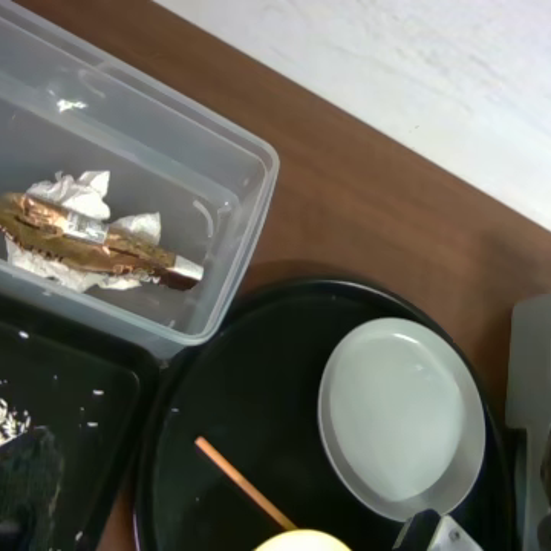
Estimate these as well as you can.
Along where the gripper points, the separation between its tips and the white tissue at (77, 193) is 11.8 inches.
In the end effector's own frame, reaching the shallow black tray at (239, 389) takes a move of 2.4 inches to the left, 8.2 inches down and 10.9 inches forward.
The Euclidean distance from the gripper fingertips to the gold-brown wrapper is 13.2 inches.
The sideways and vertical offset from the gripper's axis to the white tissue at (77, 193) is 7.0 inches to the left and 1.5 inches down.
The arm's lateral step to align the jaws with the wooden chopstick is 3.4 inches to the left.
